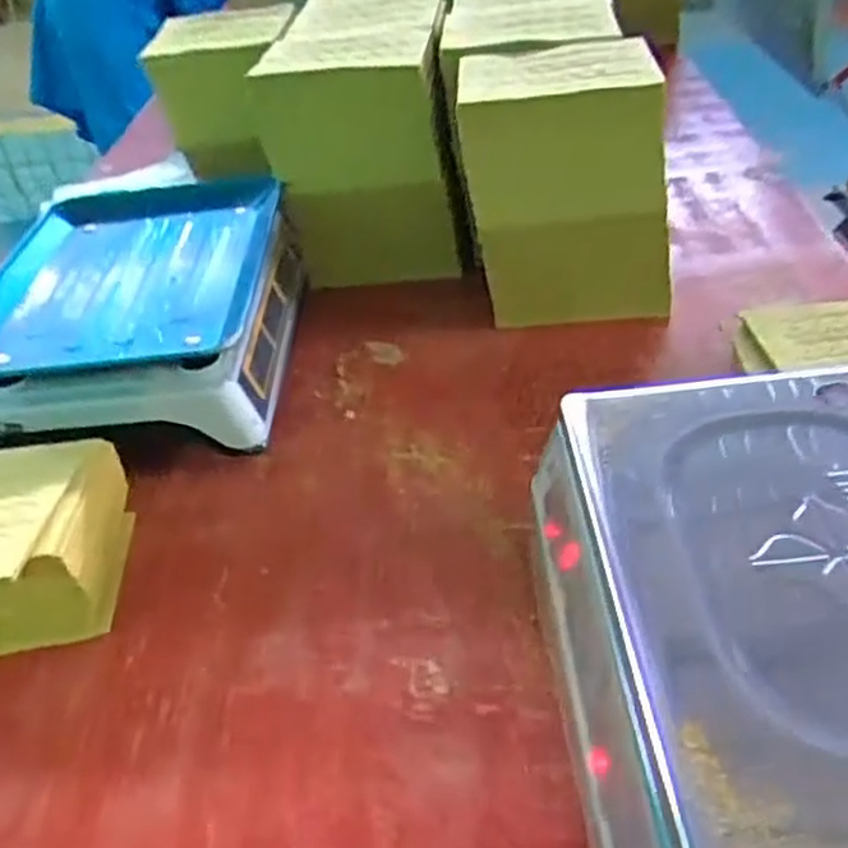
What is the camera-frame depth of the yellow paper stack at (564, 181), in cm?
78.0
